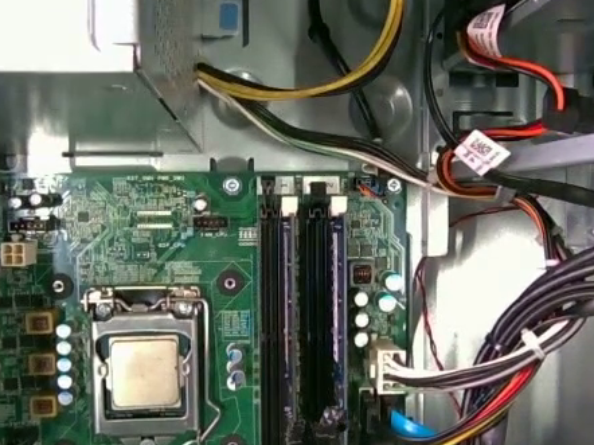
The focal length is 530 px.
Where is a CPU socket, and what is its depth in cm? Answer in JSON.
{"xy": [151, 331], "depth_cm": 23.4}
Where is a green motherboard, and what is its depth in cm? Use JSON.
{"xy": [7, 284], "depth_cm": 23.3}
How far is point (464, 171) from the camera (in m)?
0.210
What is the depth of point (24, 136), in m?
0.181
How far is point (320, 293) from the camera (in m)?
0.235
